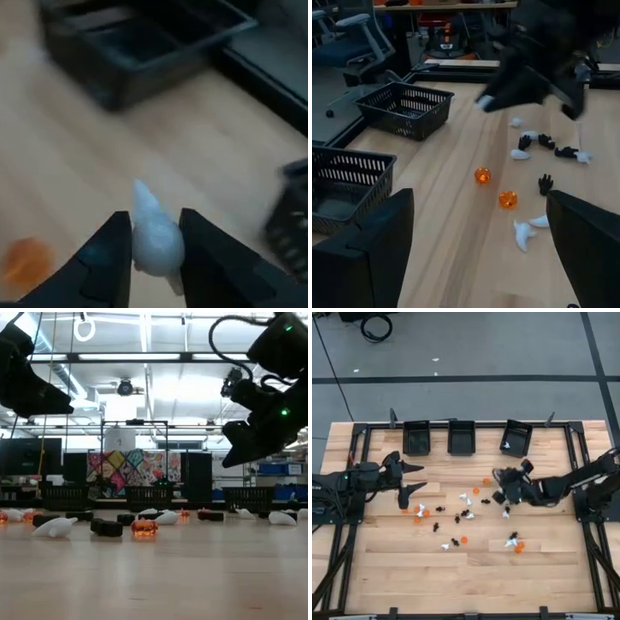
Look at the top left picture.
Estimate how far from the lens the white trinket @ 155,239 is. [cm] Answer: 9.4 centimetres
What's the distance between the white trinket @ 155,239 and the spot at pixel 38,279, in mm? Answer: 101 millimetres
